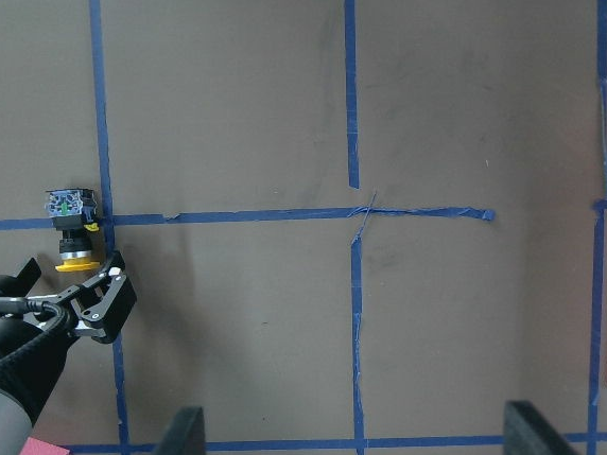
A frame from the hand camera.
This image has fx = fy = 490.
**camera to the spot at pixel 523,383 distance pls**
The distance between the lens and the spot at pixel 523,383 is 19.0in.

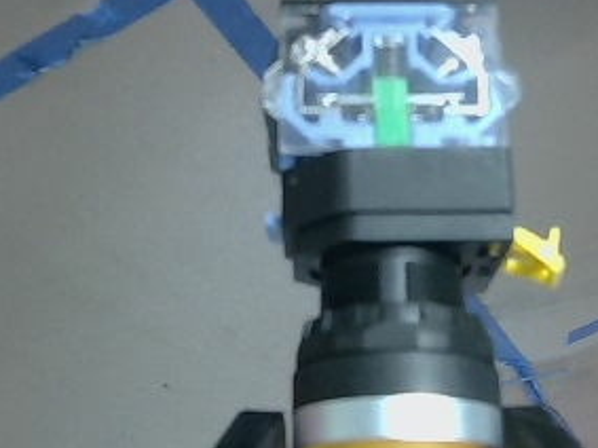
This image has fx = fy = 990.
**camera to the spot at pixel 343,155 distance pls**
The distance between the lens and the spot at pixel 343,155 is 5.3in.

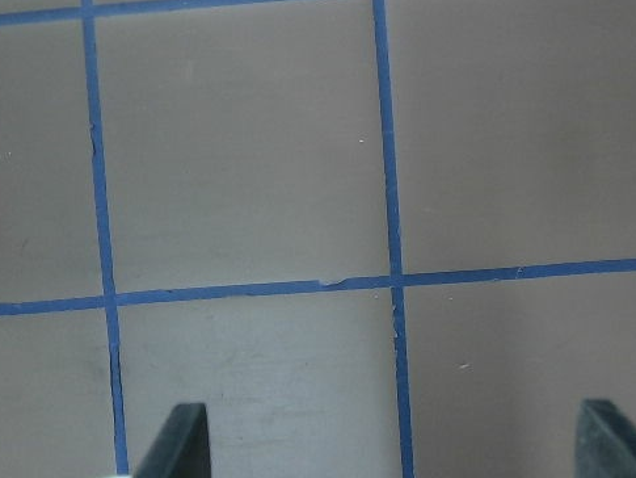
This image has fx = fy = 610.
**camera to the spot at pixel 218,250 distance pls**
The distance between the lens and the spot at pixel 218,250 is 20.0in.

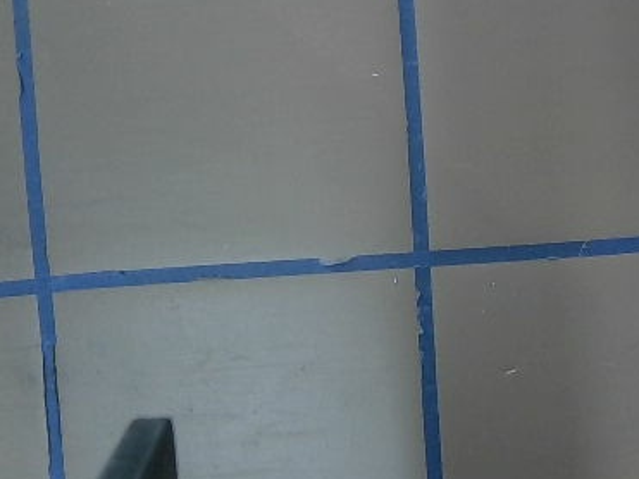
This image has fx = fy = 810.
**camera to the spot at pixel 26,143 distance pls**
The distance between the lens and the spot at pixel 26,143 is 20.1in.

